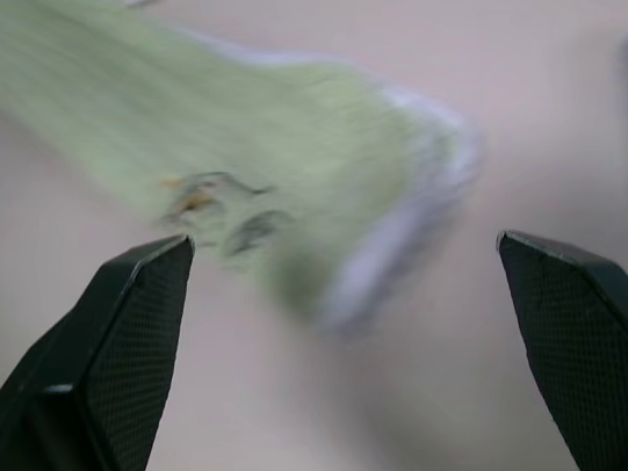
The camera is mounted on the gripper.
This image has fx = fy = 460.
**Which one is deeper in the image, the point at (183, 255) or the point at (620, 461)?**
The point at (183, 255) is deeper.

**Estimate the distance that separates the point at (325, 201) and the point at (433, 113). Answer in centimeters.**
I get 5.5 cm.

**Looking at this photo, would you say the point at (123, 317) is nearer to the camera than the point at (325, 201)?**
yes

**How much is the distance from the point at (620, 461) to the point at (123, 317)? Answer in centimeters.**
7.2 cm

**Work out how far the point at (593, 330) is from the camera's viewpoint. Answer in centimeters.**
6.9 cm.

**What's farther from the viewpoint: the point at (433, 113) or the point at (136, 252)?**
Farther: the point at (433, 113)

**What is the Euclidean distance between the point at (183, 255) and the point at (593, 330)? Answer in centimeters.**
My estimate is 7.5 cm.

